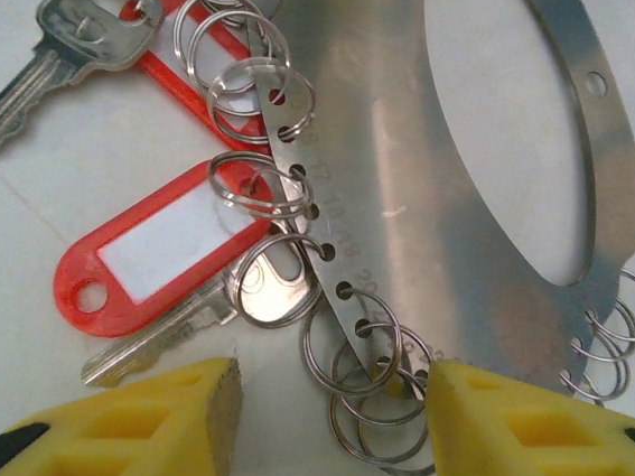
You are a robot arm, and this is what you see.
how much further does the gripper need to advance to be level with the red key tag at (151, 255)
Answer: around 0.4in
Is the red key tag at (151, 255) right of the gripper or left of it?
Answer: left
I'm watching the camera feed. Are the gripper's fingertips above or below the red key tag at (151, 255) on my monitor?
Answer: below
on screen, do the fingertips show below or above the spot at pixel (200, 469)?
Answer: above
